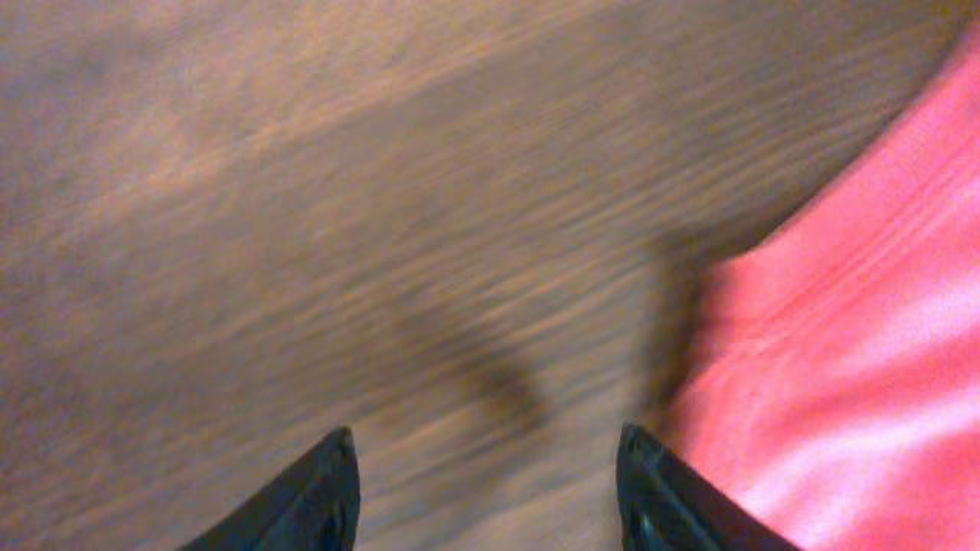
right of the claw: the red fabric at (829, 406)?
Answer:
Yes
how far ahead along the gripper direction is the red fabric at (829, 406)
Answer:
2.0 centimetres
